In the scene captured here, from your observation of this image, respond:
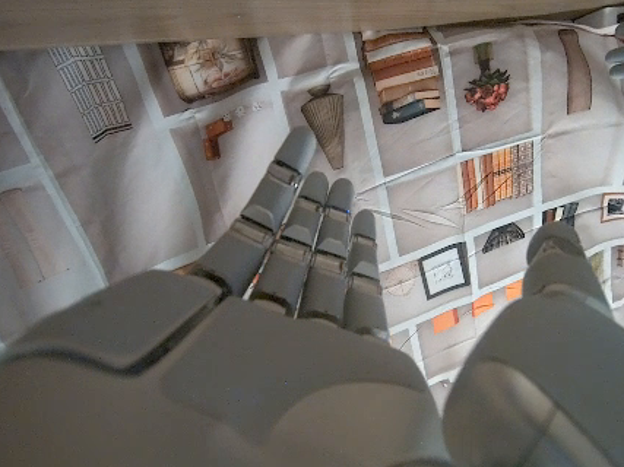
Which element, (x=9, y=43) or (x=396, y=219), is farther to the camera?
(x=396, y=219)

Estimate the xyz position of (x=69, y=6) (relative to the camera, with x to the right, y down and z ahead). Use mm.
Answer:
(-258, -228, 407)

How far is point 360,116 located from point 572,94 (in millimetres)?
463

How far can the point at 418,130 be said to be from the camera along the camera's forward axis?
60.8cm

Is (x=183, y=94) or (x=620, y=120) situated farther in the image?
(x=620, y=120)

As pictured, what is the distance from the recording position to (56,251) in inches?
23.20

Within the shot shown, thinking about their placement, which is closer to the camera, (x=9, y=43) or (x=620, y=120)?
(x=9, y=43)

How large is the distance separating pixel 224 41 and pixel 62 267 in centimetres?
42.7

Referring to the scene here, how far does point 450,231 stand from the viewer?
0.66 metres

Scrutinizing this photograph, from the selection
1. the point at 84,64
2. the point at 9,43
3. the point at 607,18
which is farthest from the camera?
the point at 607,18

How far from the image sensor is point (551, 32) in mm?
610

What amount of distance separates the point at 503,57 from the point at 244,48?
48.6cm

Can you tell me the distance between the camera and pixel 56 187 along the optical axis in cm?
57.2

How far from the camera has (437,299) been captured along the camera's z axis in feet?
2.26

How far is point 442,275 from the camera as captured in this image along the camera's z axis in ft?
2.23

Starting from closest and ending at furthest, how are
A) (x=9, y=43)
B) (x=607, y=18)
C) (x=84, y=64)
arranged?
(x=9, y=43), (x=84, y=64), (x=607, y=18)

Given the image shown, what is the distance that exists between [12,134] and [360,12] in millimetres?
538

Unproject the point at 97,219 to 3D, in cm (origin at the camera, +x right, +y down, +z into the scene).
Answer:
(-34.0, -2.0, 59.0)

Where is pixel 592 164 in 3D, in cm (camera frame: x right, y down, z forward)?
(64.0, -14.8, 65.2)

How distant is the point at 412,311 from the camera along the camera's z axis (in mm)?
689

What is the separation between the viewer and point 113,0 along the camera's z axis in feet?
1.32

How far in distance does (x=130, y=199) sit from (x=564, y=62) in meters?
0.86

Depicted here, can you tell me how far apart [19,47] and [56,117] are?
8.6 centimetres
